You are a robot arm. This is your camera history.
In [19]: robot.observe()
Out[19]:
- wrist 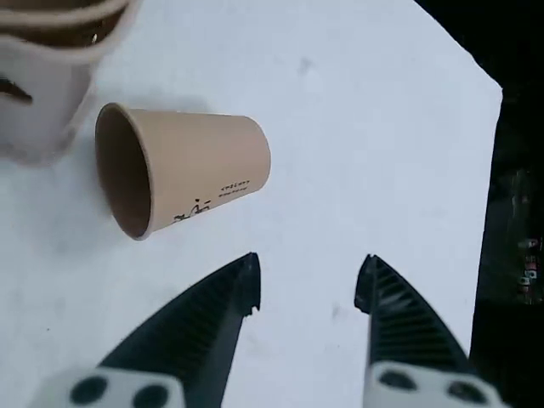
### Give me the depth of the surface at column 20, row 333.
209 mm

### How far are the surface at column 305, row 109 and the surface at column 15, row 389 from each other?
277 mm

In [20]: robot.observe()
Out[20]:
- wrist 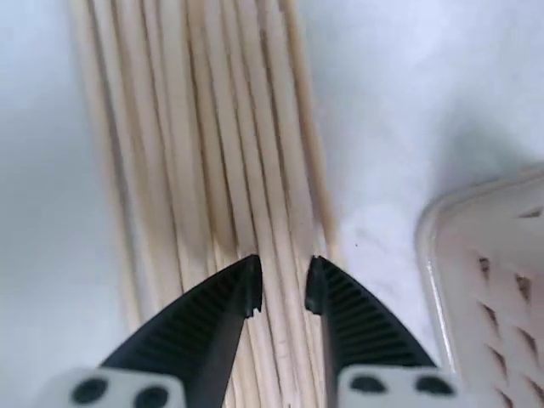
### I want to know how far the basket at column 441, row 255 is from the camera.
151 mm

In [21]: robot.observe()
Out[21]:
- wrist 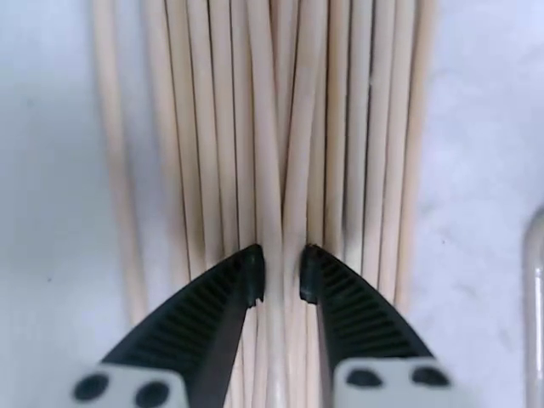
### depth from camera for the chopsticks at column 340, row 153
128 mm

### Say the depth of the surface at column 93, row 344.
138 mm

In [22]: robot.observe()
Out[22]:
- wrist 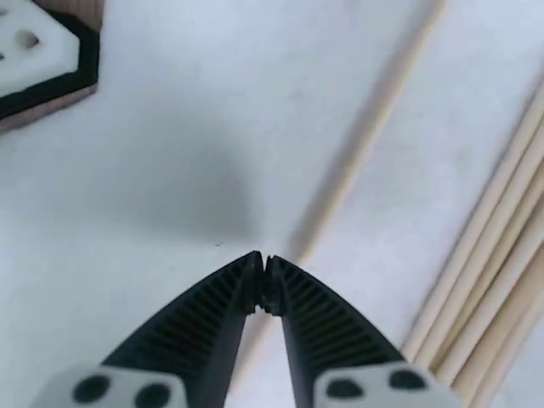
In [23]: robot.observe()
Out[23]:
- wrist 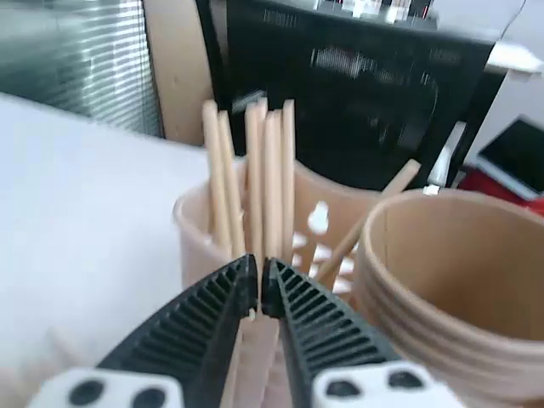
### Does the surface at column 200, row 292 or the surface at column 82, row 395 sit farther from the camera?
The surface at column 200, row 292

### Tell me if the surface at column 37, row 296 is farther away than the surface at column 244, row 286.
Yes

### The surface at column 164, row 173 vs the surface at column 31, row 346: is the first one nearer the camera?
No

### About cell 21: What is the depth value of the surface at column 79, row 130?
118 mm

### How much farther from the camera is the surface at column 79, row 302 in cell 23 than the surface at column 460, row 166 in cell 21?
155 mm

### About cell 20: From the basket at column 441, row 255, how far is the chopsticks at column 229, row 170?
88 mm

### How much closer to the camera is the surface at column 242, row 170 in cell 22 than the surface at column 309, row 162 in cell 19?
196 mm

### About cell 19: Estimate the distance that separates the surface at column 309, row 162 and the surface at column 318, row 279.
101 mm

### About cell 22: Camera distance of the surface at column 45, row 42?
110 mm

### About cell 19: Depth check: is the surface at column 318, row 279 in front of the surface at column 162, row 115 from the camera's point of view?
No

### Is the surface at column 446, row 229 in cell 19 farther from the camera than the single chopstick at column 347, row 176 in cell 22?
Yes

